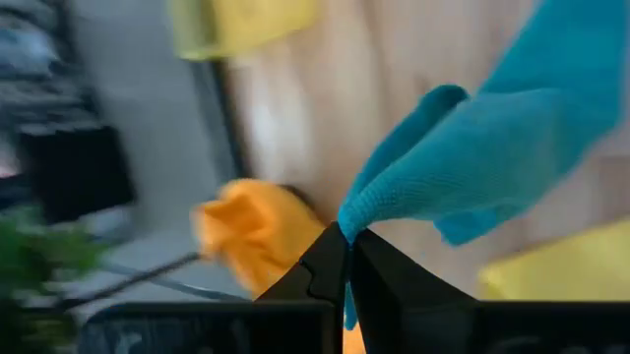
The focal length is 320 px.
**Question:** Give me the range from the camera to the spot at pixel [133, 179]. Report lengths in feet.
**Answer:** About 8 ft.

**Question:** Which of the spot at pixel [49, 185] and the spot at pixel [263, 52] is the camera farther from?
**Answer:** The spot at pixel [49, 185].

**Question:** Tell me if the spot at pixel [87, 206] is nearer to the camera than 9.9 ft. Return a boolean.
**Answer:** True

